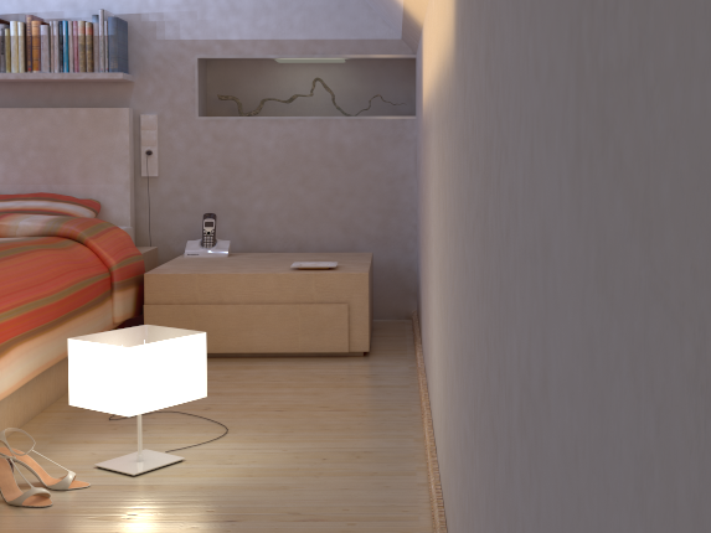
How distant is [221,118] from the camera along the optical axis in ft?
16.8

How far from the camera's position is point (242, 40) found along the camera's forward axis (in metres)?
5.07

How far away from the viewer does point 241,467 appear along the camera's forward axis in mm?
2816

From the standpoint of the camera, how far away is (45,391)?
3477 mm

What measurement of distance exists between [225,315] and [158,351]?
151cm

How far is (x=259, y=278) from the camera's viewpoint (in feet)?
13.9

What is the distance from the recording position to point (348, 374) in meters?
3.94

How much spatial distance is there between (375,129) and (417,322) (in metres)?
0.95

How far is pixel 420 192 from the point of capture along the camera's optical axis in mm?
4423

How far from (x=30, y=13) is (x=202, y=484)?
3149mm

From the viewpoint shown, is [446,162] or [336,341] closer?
[446,162]

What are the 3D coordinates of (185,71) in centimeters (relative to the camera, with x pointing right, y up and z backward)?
(-79, 91, -509)

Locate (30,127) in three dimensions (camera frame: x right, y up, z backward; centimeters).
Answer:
(-147, 64, -504)

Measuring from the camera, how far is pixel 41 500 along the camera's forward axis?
8.44ft

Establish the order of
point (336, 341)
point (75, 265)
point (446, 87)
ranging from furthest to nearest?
point (336, 341), point (75, 265), point (446, 87)

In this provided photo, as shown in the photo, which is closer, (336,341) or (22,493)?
(22,493)

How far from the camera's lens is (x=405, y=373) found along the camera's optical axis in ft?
12.9

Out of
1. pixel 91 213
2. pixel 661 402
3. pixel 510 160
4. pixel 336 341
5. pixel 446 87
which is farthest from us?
pixel 91 213

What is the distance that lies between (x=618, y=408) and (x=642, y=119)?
14 cm

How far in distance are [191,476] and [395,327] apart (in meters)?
2.28

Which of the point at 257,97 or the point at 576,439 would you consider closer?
the point at 576,439

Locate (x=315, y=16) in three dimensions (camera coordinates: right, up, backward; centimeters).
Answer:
(-18, 116, -505)

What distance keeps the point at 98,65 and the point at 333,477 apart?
9.33 ft
